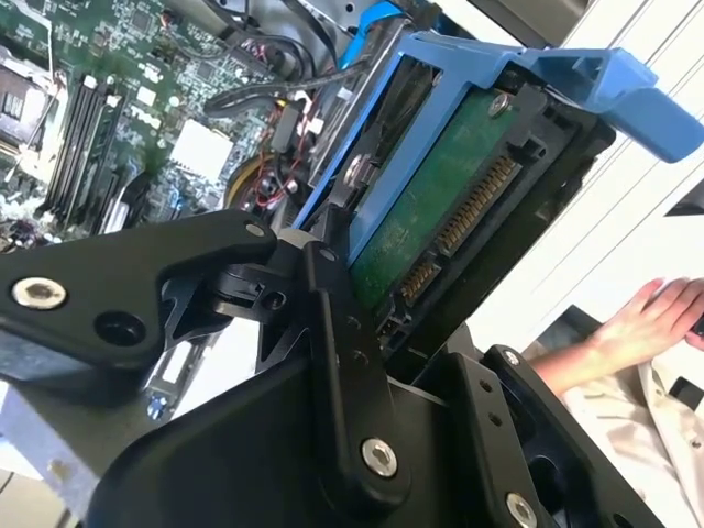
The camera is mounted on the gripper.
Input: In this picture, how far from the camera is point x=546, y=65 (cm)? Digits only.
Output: 9.3
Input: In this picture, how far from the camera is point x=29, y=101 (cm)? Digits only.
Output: 37.6
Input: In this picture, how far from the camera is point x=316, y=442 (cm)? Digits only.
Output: 7.0
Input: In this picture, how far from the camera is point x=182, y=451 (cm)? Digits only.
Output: 6.0
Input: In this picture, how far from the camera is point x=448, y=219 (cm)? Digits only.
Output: 10.2
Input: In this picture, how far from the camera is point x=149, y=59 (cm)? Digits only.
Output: 36.2
